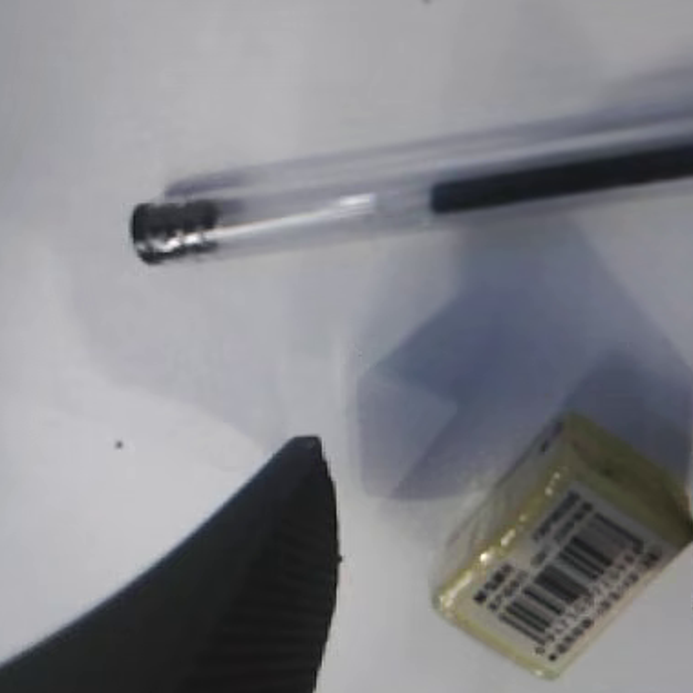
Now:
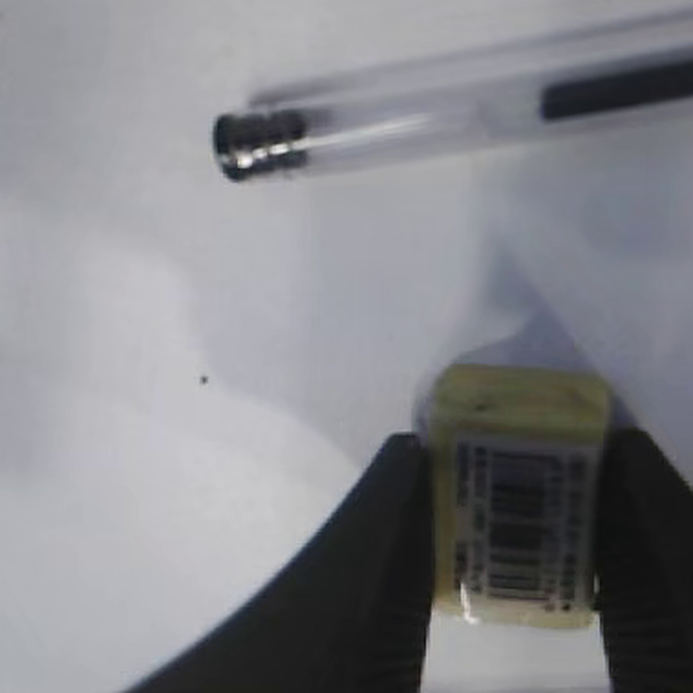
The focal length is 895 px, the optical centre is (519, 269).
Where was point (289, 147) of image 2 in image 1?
[201, 237]
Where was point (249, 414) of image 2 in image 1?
[160, 479]
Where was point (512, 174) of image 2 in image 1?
[408, 259]
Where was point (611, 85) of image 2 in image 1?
[493, 184]
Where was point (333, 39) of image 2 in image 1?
[244, 139]
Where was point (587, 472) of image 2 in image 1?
moved
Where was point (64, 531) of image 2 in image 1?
out of view
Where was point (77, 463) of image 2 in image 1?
out of view
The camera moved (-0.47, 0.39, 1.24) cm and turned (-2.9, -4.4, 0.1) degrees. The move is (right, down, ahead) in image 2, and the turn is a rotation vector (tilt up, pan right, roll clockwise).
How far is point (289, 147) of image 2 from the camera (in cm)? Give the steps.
Same point in image 1: (201, 237)
Lens distortion: small
Without the rotation = (201, 237) rotated by (2.9, 4.4, -0.1) degrees = (276, 193)
Disparity in y = 193 - 147 = 46 px
Pixels from centre = 193 - 269 = -76 px
Depth = (focal length · move down - pixels from centre · move ahead) / disparity = (895 · 0.39 - (-76) · 1.24) / 46 = (349.05 - (-94.24)) / 46 = 443.29 / 46 = 9.6 cm
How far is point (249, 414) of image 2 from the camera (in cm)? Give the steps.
Same point in image 1: (160, 479)
Lens distortion: small
Without the rotation = (160, 479) rotated by (2.9, 4.4, -0.1) degrees = (241, 427)
Disparity in y = 427 - 414 = 13 px
Pixels from centre = 427 - 269 = 158 px
Depth = (focal length · move down - pixels from centre · move ahead) / disparity = (895 · 0.39 - 158 · 1.24) / 13 = (349.05 - 195.92) / 13 = 153.13 / 13 = 11.8 cm
